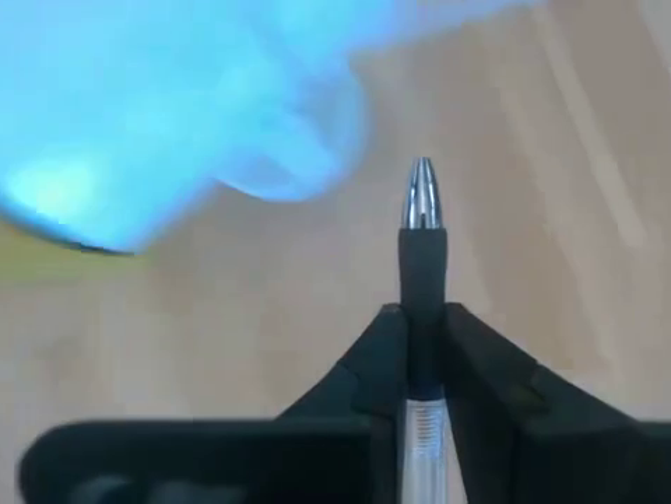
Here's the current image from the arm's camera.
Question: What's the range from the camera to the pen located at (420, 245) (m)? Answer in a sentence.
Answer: In camera coordinates, the pen located at (420, 245) has a depth of 0.09 m.

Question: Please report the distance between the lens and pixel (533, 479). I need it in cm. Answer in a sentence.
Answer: In this image, the depth of pixel (533, 479) is roughly 5 cm.

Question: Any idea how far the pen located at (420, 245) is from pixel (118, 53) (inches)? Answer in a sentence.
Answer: The straight-line distance between the pen located at (420, 245) and pixel (118, 53) is 4 in.

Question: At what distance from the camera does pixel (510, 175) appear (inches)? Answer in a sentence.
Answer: The range from the camera to pixel (510, 175) is 10 in.

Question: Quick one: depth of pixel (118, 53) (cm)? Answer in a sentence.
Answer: The camera sees pixel (118, 53) at a depth of 13 cm.

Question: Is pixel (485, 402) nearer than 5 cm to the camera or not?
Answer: Nope

